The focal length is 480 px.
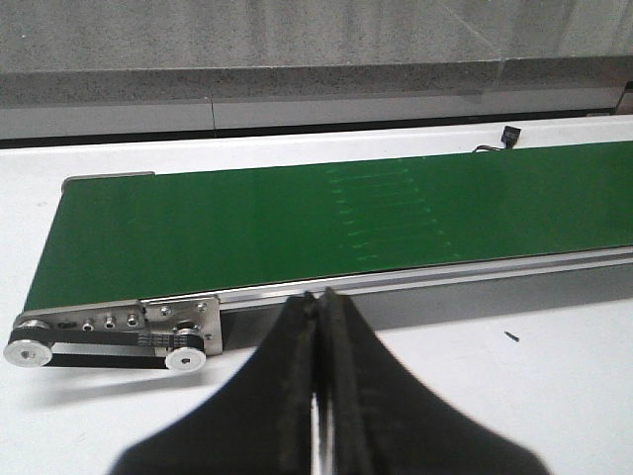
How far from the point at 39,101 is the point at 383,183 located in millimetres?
409

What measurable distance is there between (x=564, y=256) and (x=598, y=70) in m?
0.41

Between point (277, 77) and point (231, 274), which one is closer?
point (231, 274)

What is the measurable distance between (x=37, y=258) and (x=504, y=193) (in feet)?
1.44

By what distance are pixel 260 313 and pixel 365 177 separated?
158 millimetres

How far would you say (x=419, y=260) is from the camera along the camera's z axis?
37.7cm

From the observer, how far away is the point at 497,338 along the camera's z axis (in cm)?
41.0

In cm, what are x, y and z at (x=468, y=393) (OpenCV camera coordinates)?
(11.4, 13.5, 37.0)

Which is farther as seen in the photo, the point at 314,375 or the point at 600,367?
the point at 600,367

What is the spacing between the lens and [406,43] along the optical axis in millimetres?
659

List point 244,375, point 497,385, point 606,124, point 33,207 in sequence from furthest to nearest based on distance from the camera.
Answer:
point 606,124
point 33,207
point 497,385
point 244,375

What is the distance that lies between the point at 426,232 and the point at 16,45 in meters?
0.53

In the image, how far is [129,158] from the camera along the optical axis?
587mm

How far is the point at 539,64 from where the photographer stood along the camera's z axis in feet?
2.12

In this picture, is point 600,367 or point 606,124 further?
point 606,124

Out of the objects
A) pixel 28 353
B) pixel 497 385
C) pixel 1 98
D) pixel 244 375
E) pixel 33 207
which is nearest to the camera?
pixel 244 375

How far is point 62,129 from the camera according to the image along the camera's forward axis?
59.4 centimetres

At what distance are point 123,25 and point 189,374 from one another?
0.50 m

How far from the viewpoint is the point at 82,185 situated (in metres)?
0.43

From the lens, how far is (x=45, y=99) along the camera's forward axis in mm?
561

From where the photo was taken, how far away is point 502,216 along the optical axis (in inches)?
16.65

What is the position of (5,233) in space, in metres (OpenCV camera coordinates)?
(-0.305, 0.017, 0.479)

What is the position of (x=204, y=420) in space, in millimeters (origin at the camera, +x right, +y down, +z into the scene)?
(-15, 27, 65)
